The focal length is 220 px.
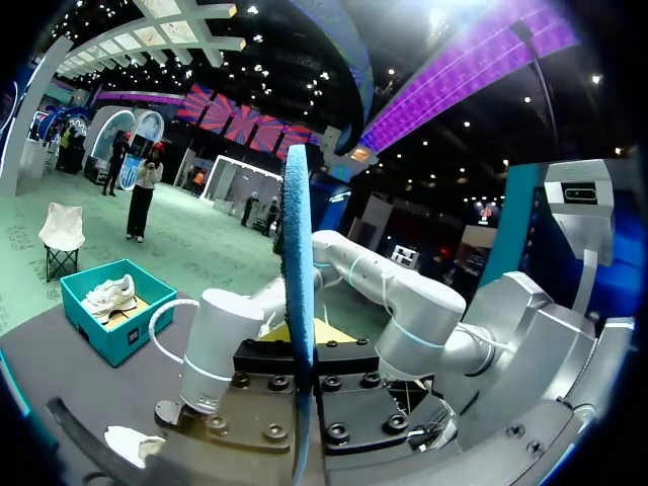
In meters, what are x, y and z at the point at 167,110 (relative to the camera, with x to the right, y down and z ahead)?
(-5.494, -4.853, 5.362)

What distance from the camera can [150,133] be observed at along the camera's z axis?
393.9 cm

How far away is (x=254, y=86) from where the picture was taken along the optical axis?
5392mm

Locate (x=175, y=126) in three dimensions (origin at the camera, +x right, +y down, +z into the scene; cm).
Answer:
(-512.4, -423.3, 571.9)

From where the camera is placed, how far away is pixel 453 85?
3.186 m

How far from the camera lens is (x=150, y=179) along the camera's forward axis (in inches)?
93.91

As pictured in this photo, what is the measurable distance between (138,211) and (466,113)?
687.4 cm

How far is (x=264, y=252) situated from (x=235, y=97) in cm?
571.0

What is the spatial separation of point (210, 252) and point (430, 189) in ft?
20.443

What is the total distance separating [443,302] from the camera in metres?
0.293

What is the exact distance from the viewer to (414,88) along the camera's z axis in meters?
3.492

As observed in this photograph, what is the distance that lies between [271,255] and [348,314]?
2.613 meters

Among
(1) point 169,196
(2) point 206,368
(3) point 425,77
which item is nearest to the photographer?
(2) point 206,368

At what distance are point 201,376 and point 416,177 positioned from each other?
7.153 metres

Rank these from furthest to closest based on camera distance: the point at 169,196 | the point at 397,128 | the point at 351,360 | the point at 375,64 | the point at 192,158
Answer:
the point at 192,158 > the point at 169,196 > the point at 397,128 > the point at 375,64 > the point at 351,360

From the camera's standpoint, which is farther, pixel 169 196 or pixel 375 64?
pixel 169 196

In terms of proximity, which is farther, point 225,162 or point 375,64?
point 225,162

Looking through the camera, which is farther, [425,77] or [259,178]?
[259,178]

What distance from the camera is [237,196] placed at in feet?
22.621

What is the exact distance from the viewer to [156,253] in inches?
103.30

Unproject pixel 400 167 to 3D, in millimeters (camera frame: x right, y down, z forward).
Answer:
(2740, -2431, 6318)

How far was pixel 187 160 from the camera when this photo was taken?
6368 mm

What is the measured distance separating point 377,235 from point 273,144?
14.841 ft
